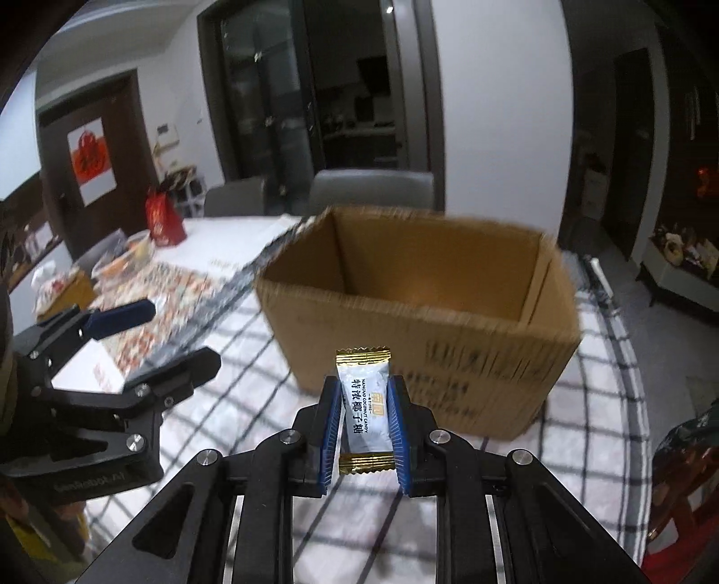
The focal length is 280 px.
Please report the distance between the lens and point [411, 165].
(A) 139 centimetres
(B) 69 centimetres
(A)
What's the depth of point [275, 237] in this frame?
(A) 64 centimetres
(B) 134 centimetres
(A)
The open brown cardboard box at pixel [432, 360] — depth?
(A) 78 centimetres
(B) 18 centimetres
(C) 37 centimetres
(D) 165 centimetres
(B)
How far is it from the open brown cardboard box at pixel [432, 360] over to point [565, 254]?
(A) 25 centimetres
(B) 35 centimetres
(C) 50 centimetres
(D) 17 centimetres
(C)
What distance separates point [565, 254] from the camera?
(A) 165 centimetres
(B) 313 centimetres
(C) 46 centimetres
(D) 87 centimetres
(C)
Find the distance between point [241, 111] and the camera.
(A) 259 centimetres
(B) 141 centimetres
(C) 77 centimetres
(B)
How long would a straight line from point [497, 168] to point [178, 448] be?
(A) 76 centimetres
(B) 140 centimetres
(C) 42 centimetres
(B)
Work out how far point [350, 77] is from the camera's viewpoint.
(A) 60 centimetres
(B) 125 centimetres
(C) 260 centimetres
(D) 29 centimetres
(C)
